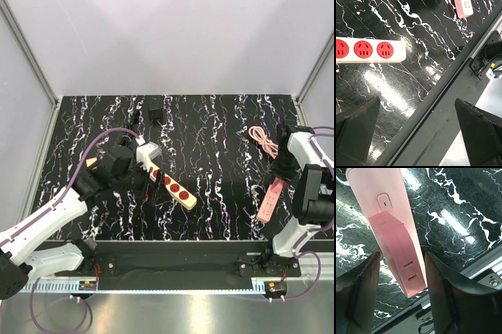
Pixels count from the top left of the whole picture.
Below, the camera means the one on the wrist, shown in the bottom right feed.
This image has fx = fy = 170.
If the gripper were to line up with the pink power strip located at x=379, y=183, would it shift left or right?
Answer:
left
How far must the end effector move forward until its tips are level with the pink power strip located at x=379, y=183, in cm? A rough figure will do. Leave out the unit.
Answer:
4
